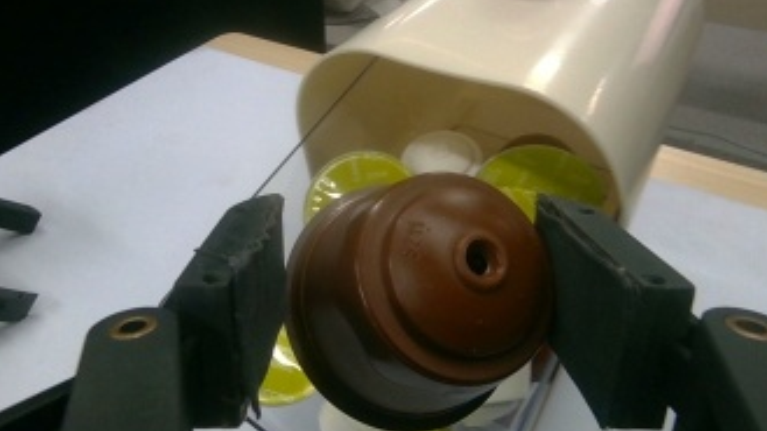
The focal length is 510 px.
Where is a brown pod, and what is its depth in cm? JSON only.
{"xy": [420, 292], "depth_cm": 7.8}
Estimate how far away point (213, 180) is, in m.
0.45
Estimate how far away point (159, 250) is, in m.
0.39
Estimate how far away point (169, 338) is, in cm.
6.3
